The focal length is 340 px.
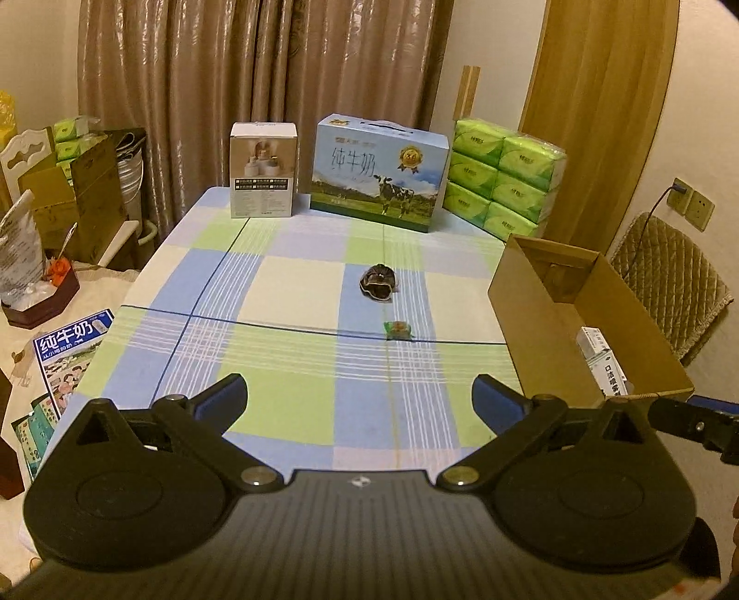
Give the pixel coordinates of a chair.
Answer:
(670, 281)

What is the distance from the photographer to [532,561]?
0.118ft

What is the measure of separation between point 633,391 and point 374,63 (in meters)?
1.486

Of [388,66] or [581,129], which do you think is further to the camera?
[388,66]

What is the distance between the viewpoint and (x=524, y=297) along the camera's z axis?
0.458 metres

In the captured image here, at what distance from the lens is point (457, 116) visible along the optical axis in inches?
41.14

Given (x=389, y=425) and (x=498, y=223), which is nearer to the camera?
(x=389, y=425)

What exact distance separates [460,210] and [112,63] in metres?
1.743

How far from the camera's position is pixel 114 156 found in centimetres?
103.5

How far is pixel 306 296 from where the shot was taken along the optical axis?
530 mm

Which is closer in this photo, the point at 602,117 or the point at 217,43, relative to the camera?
the point at 602,117

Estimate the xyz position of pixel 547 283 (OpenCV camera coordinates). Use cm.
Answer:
(34.4, -2.1, 57.4)

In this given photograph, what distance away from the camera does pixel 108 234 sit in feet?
3.489

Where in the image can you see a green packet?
(397, 329)

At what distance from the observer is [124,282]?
0.856m

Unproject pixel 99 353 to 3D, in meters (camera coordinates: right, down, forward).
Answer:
(-0.361, 0.081, 0.371)

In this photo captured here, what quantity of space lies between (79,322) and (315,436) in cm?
64.9

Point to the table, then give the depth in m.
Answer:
(296, 286), 0.545 m

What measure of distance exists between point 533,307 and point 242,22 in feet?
4.979

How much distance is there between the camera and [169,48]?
41.79 inches

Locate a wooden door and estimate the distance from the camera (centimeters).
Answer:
(595,93), 62.8 centimeters
